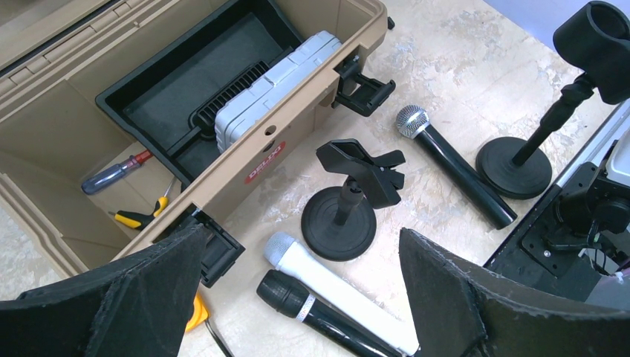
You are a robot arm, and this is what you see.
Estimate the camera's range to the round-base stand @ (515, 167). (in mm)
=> Close to 497 millimetres.
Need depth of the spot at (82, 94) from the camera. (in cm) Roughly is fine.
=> It's about 37 centimetres away.
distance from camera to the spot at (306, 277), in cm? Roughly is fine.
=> Somewhere near 41 centimetres.
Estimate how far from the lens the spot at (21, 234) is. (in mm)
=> Close to 448 millimetres.
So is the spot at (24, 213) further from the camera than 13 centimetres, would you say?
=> Yes.
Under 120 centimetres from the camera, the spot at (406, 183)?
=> Yes.
